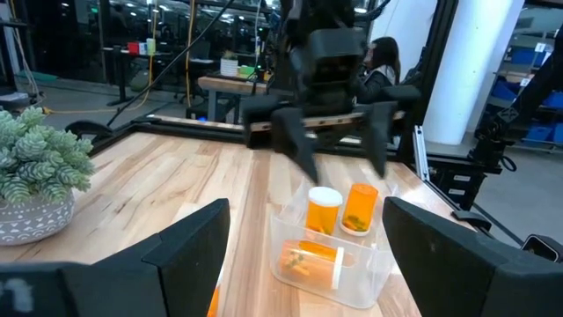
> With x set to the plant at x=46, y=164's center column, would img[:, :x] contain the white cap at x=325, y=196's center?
no
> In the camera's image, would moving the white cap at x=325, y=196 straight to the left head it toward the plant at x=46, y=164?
yes
